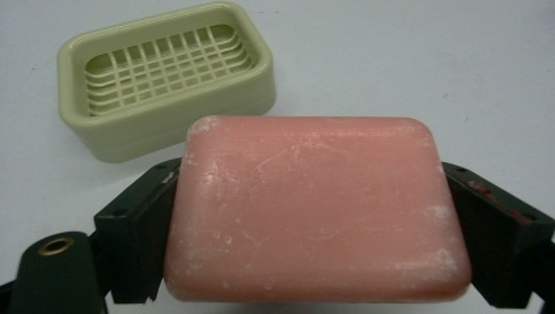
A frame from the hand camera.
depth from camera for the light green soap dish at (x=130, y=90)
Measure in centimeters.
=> About 18.1 cm.
